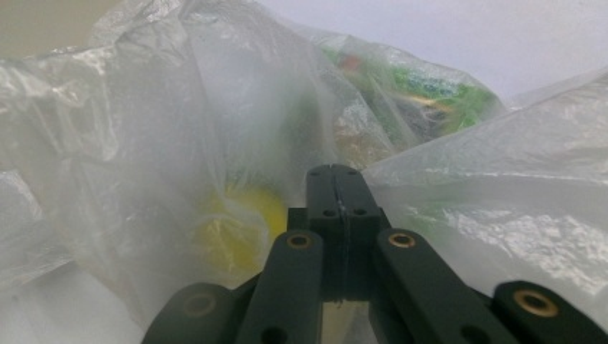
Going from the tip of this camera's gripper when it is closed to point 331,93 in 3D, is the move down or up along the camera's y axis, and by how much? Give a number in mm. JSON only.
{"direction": "up", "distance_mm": 51}

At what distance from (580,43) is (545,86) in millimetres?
44

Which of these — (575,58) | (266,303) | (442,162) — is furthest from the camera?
(575,58)

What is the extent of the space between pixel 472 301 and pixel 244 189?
12.7 cm

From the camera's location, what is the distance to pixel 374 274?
76 millimetres

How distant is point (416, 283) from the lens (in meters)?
0.057

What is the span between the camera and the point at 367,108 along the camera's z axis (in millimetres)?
176

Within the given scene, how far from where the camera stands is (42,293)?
0.570 feet

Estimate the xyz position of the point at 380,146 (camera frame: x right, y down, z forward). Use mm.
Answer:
(42, -13, 169)

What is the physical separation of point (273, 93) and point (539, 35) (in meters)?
0.186

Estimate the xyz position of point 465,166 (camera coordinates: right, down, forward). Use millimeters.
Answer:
(84, -2, 161)

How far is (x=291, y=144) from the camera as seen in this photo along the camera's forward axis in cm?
16.9

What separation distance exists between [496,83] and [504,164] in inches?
2.50

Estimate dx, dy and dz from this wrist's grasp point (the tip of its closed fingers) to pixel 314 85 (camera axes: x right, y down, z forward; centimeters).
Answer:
(-0.2, -5.6, 6.6)

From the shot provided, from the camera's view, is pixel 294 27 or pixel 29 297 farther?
pixel 294 27

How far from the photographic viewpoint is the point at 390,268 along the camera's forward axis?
0.062m

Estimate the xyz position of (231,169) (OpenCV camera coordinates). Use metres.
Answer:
(-0.039, -0.001, 0.169)

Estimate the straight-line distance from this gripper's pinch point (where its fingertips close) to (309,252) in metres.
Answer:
0.048

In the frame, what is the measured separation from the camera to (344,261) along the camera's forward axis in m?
0.079

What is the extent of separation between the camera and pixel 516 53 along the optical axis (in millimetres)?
205

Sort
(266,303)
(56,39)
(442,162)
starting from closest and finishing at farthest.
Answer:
(266,303) < (442,162) < (56,39)

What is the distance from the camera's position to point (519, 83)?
19.5 cm

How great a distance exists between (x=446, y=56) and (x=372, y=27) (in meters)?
0.059

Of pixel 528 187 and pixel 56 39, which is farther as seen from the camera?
pixel 56 39

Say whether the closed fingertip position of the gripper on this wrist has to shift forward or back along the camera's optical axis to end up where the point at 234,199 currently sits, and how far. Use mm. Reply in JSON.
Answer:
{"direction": "forward", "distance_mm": 50}

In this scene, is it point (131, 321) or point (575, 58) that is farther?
point (575, 58)

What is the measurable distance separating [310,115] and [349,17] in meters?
0.118
